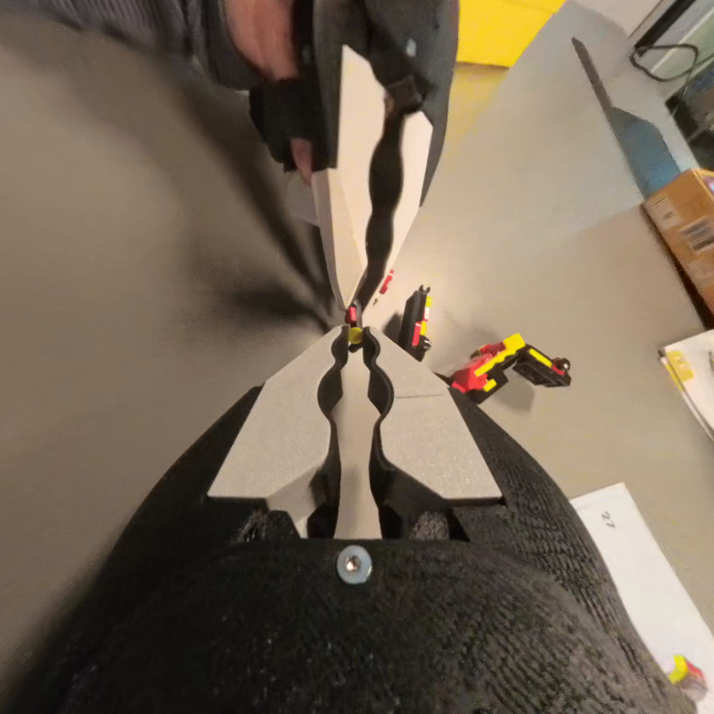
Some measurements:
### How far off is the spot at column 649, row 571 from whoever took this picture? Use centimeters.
17 centimeters.

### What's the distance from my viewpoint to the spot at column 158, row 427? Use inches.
5 inches.

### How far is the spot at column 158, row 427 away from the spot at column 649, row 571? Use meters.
0.28 meters.

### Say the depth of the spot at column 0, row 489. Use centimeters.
11 centimeters.

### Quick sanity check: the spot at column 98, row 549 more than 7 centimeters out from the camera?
Yes.

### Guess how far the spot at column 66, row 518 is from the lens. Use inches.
4 inches.

